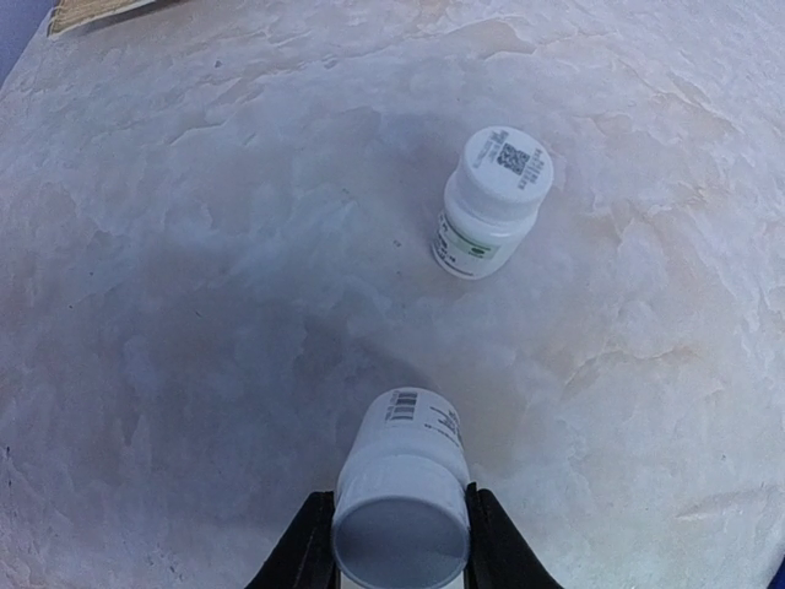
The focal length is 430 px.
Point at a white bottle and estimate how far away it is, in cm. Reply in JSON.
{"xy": [499, 183], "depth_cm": 10.6}
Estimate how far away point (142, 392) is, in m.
0.143
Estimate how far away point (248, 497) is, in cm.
13.3
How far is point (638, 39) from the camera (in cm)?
18.7
